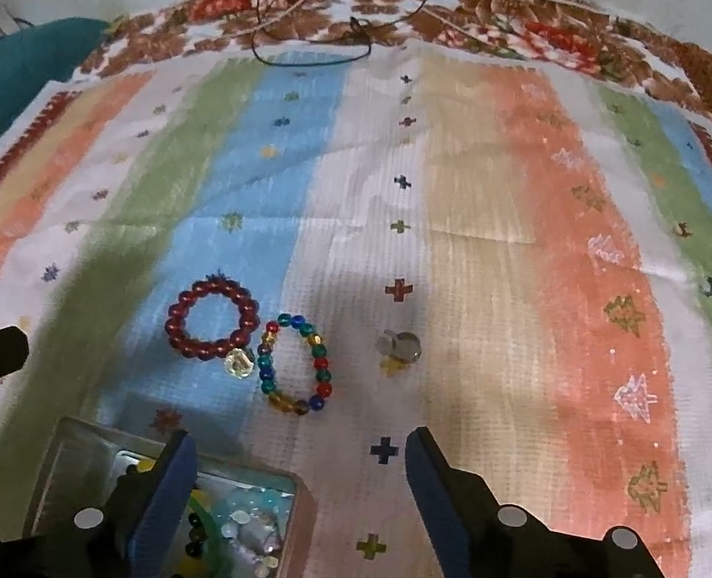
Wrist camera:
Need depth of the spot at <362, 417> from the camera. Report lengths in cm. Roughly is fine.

24 cm

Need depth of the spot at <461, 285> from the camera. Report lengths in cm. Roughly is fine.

29 cm

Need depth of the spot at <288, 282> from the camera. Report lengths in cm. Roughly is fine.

30 cm

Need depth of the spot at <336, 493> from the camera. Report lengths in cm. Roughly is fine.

21 cm

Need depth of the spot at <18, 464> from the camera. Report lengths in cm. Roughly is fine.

20 cm

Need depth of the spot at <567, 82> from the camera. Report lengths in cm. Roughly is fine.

52 cm

